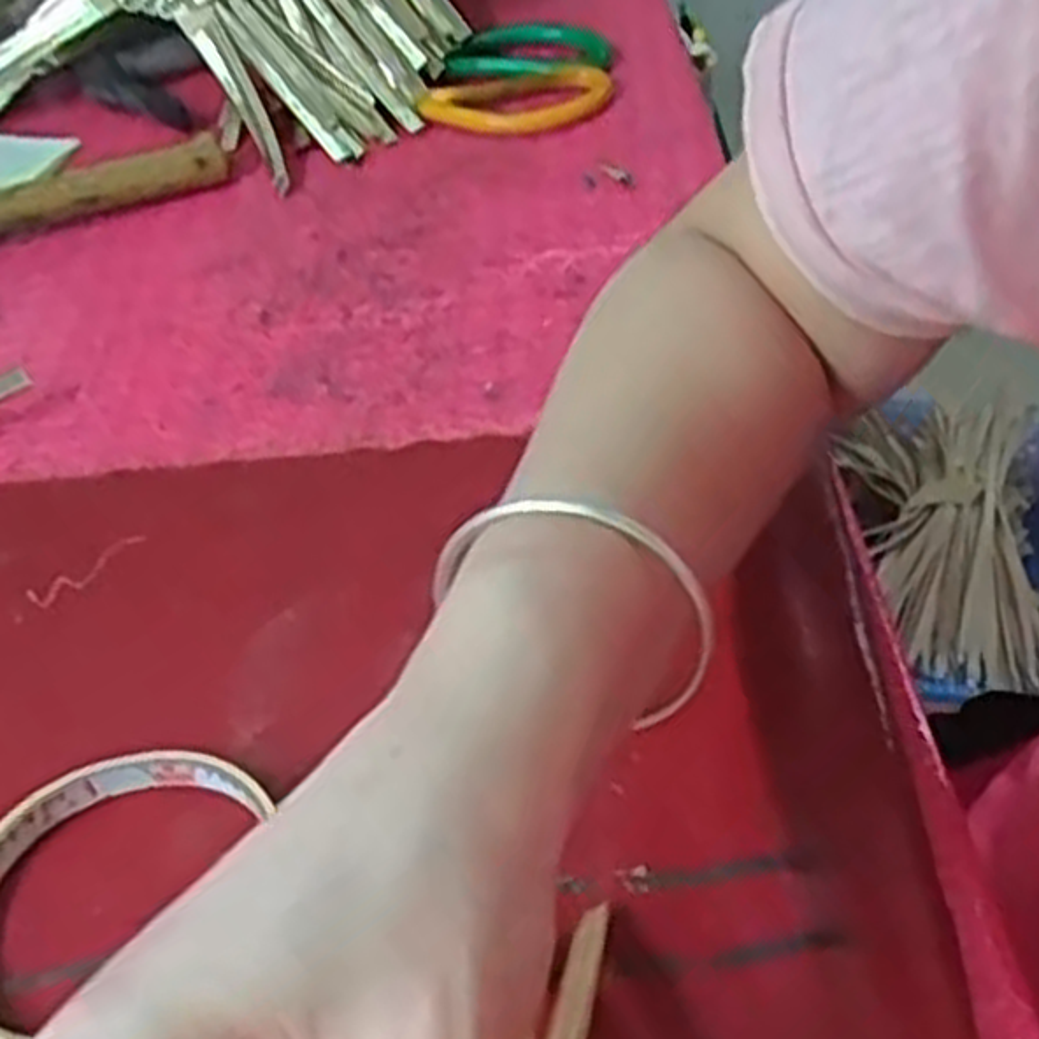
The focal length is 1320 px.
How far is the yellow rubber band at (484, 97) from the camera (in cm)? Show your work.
Edge pixels: (425, 120), (614, 90)
Actual size ≈ 9.5 cm
Size in the image = √((614 − 425)² + (120 − 90)²) = 191 px
Depth = focal length × actual size / size in the image = 1320 × 9.5 / 191 = 65.7 cm
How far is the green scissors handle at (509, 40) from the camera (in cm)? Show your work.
Edge pixels: (444, 61), (613, 48)
Actual size ≈ 8.8 cm
Size in the image = √((613 − 444)² + (61 − 48)²) = 169 px
Depth = focal length × actual size / size in the image = 1320 × 8.8 / 169 = 68.7 cm
